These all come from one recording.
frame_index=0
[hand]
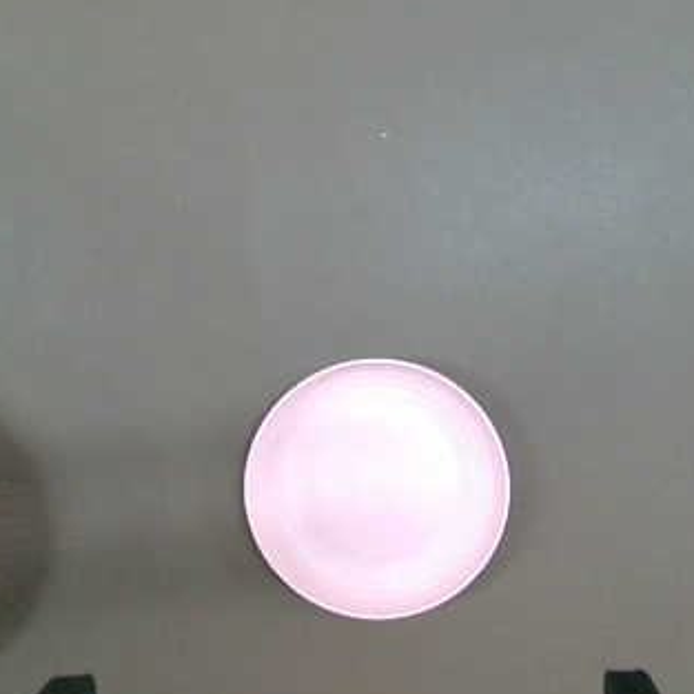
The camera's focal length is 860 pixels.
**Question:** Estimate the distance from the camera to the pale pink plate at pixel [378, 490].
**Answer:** Around 66 cm.

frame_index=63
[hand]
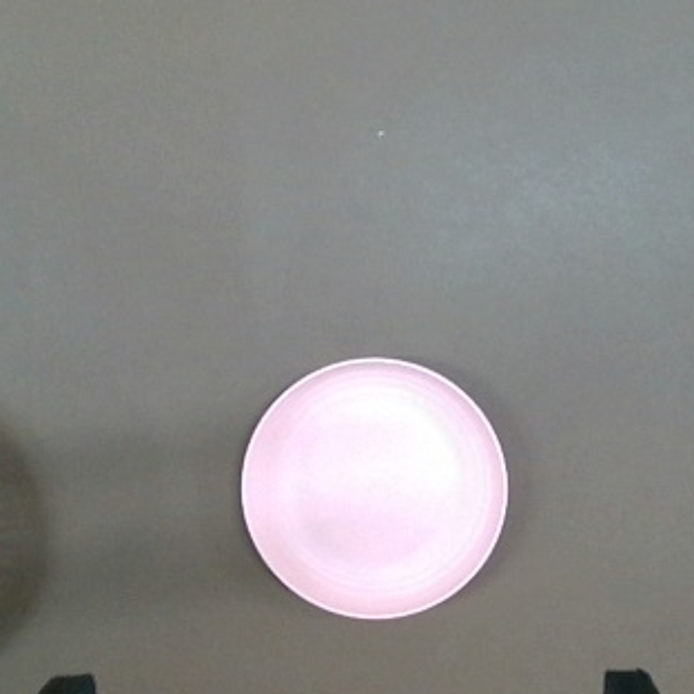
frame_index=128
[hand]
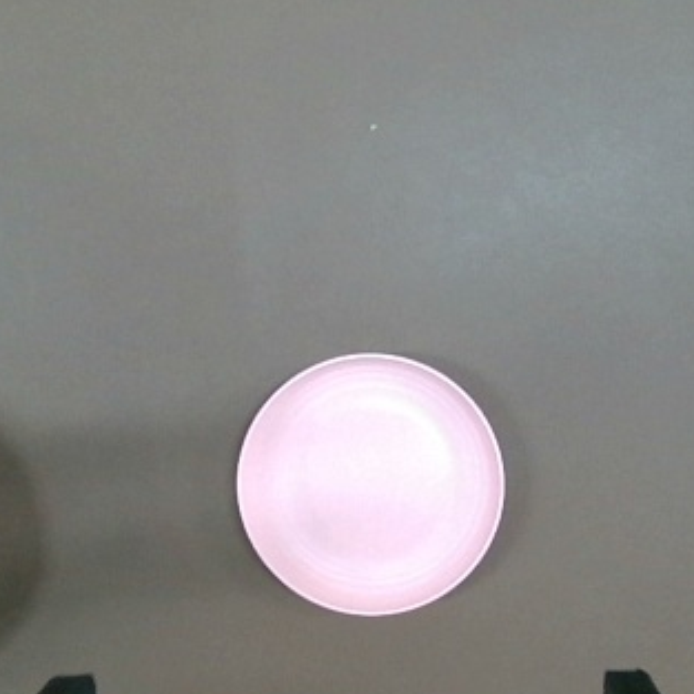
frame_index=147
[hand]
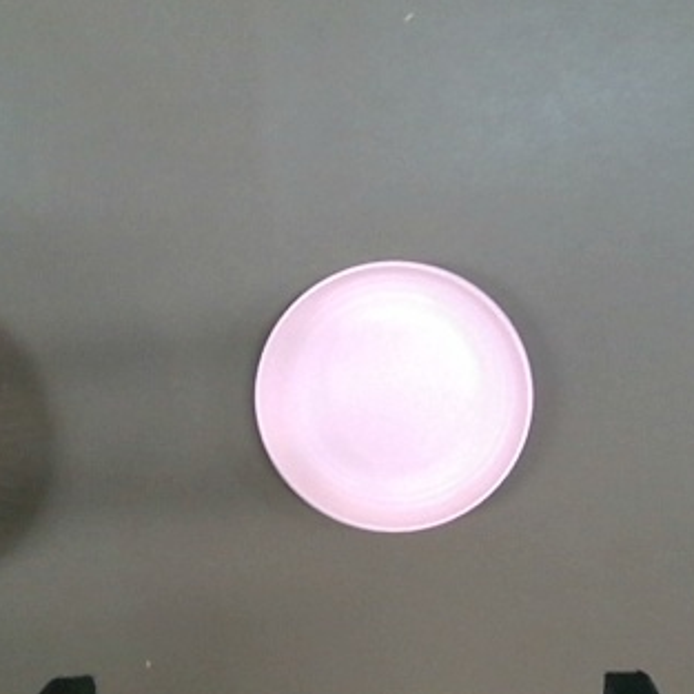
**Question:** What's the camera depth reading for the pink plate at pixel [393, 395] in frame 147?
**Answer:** Around 63 cm.

